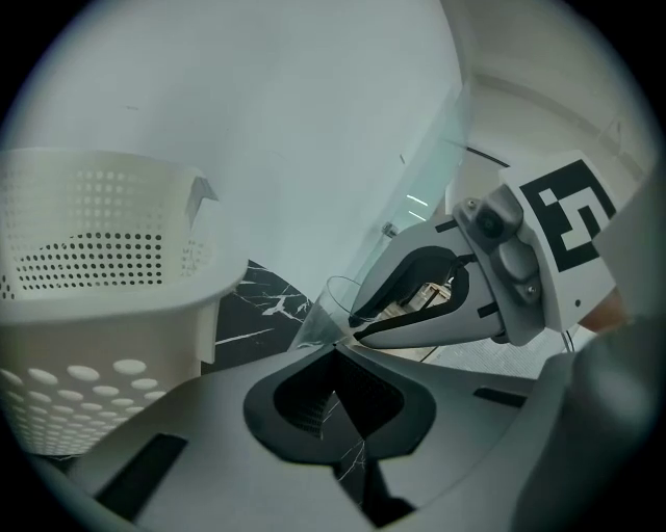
depth to pixel (370, 250) = 96.2 centimeters
pixel (336, 273) distance from viewpoint = 97.6 centimeters
range to pixel (264, 322) = 28.5 centimeters
